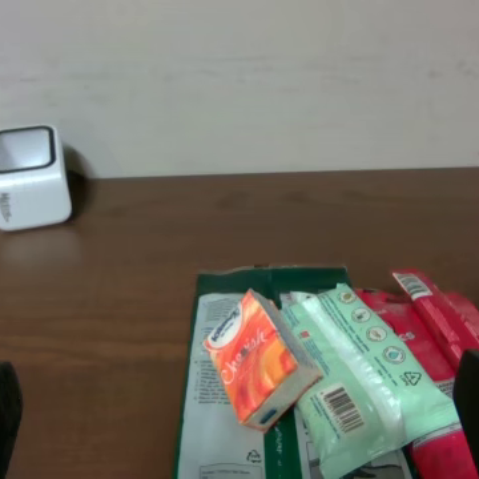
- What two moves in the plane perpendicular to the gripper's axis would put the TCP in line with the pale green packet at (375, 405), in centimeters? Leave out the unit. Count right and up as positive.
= 8.1, -11.3
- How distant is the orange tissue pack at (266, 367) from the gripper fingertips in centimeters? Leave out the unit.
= 15.9
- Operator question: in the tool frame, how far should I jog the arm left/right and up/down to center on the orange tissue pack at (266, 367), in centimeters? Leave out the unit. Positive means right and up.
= 2.1, -9.9
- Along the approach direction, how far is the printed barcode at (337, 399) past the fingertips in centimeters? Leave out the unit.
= 11.4
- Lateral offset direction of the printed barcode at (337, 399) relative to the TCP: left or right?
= right
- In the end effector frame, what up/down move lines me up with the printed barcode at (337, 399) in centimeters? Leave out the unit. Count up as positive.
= -11.5
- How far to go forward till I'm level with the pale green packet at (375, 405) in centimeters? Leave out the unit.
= 10.8
